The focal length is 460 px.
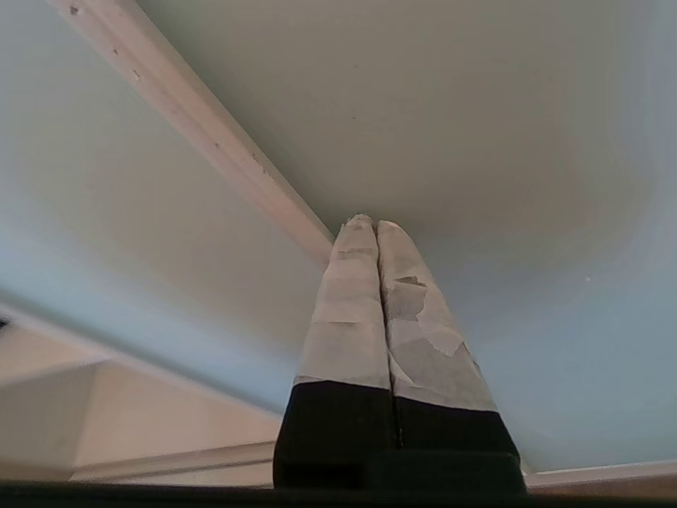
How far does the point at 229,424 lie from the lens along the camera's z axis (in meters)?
0.866

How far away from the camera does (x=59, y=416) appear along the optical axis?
3.190ft

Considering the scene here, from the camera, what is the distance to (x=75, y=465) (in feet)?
3.147

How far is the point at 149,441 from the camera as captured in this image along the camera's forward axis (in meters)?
0.917

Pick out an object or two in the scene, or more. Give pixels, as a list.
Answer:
- cream frame bar [208,121]
